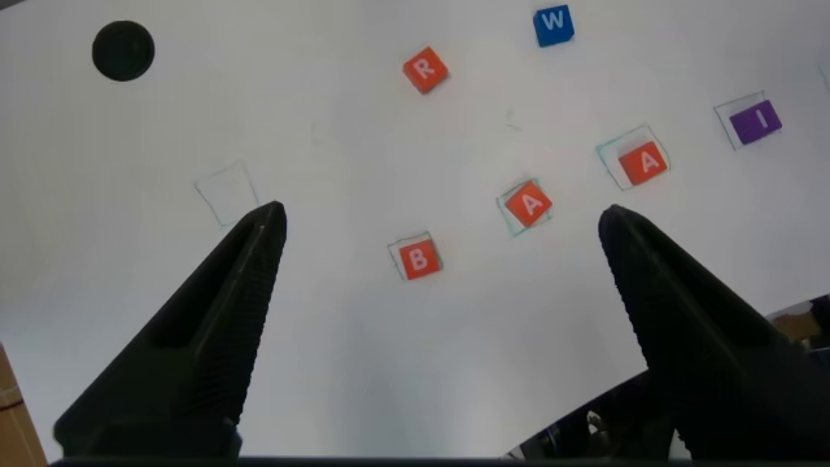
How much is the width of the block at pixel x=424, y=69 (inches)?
1.3 inches
